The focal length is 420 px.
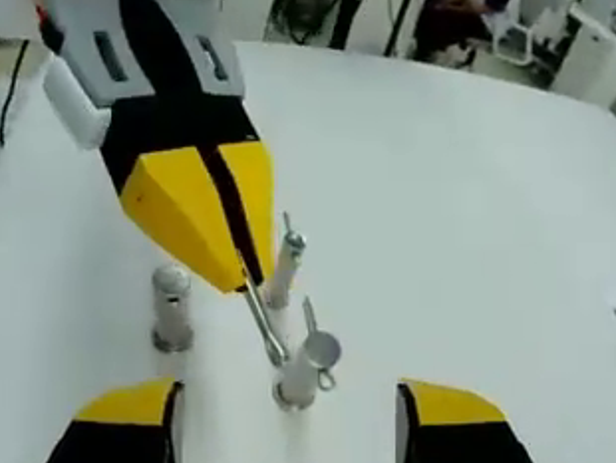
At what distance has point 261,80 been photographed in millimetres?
478

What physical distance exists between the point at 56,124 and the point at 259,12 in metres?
1.00

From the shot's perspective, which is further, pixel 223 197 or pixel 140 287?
pixel 140 287

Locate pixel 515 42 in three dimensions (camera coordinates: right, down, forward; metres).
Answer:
(1.242, -1.067, 2.075)

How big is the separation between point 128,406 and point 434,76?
645 mm

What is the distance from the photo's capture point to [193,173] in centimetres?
12.2

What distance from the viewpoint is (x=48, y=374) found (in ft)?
0.67

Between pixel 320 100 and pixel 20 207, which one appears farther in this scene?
pixel 320 100

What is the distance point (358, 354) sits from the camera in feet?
0.88

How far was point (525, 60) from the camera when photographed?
2106 millimetres

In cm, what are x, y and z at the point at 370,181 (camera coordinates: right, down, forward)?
(6.0, -4.6, 39.5)

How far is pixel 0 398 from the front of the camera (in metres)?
0.18

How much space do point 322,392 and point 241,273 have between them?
0.502ft

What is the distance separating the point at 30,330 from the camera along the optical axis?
0.22 m

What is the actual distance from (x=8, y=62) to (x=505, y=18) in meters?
2.35

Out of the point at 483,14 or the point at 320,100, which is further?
the point at 483,14

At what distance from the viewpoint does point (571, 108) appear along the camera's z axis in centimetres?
73.1

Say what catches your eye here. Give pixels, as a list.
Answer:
- cotter pin [267,316]
